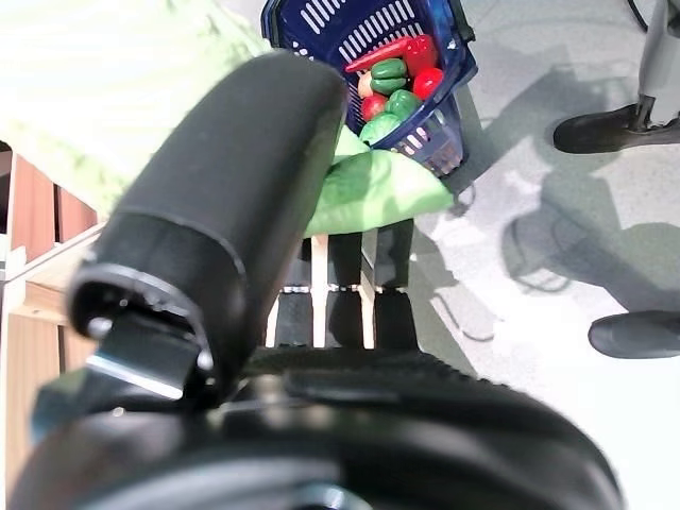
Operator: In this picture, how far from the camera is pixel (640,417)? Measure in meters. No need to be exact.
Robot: About 0.49 meters from the camera.
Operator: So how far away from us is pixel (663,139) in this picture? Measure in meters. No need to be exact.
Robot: It's 0.50 meters away.
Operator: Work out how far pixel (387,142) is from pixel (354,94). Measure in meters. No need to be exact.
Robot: The distance is about 0.40 meters.
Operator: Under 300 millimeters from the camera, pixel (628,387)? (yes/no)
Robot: no
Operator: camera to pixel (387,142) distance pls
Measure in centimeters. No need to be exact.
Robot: It's 46 centimeters away.
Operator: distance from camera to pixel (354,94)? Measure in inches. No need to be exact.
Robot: The camera is 31 inches from pixel (354,94).
